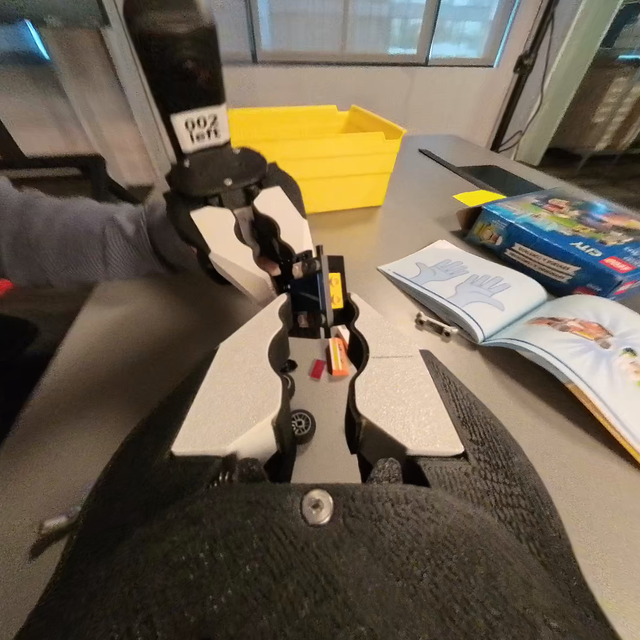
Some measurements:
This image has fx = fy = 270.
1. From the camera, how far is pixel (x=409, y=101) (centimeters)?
259.9 cm.
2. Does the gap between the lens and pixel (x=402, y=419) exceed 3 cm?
Yes
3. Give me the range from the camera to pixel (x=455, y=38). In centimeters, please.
I'd estimate 241.4 cm.
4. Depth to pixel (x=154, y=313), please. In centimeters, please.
25.9 cm.
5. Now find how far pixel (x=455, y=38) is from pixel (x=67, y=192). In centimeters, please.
Roughly 333.3 cm in a straight line.
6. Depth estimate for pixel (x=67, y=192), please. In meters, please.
1.532 m from the camera.
